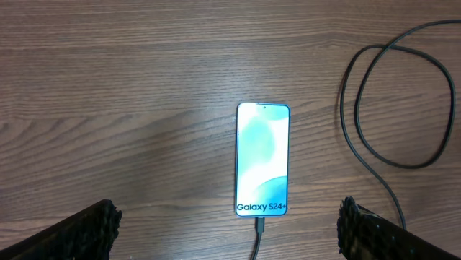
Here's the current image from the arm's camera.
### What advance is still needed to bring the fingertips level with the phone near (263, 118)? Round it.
0.23 metres

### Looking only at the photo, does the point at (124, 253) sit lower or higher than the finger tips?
lower

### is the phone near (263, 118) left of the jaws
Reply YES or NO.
NO

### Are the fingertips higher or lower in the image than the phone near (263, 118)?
lower

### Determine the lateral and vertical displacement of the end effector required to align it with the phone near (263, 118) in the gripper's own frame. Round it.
right by 0.05 metres, down by 0.06 metres

